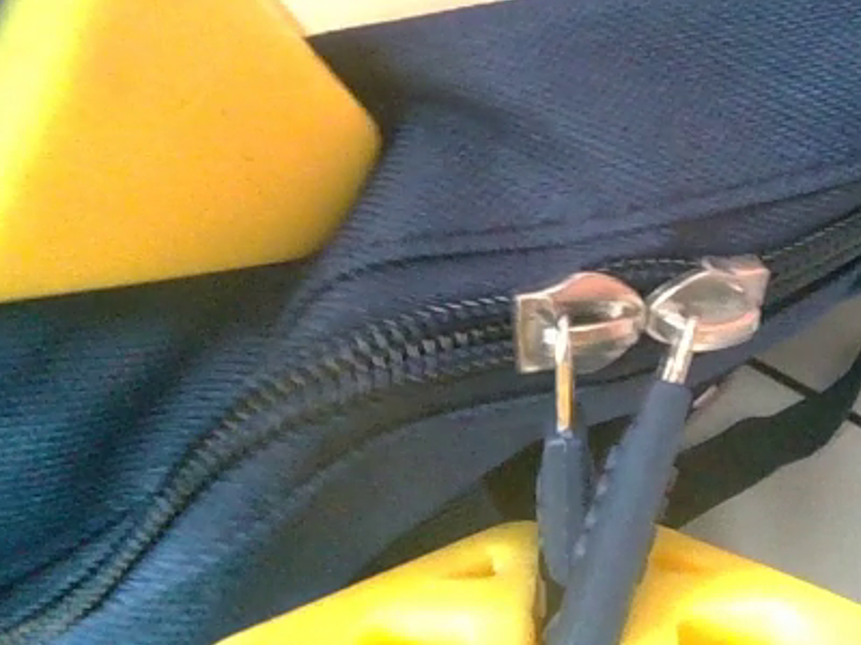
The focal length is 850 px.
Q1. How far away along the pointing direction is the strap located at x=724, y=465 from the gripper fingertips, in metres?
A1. 0.130 metres.

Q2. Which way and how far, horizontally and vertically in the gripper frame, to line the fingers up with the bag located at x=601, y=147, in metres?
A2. 0.003 metres to the right, then 0.042 metres up.

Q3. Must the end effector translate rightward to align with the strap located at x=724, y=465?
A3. Yes.

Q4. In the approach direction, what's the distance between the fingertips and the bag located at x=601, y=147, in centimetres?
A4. 1.8 centimetres.

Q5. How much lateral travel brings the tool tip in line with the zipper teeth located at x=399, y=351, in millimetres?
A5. 18 millimetres to the left.

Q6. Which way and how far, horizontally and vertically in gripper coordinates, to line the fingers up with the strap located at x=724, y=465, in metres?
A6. 0.048 metres to the right, then 0.097 metres down.

